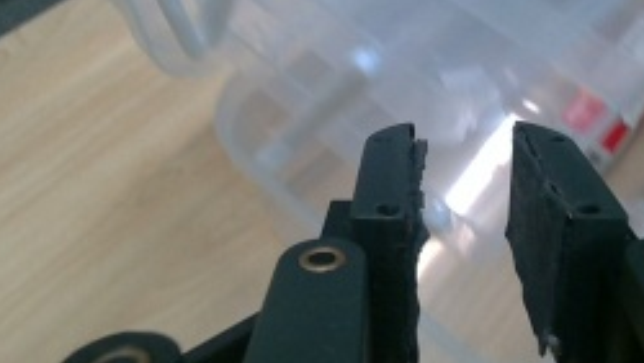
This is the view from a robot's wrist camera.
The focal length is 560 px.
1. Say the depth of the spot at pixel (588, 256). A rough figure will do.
About 71 millimeters.
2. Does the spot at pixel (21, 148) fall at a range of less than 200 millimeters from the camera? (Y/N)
N.
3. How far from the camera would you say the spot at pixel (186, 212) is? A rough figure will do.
About 345 millimeters.
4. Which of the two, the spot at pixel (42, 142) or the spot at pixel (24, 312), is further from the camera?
The spot at pixel (42, 142).
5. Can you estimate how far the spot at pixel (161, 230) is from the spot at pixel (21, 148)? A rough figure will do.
About 113 millimeters.
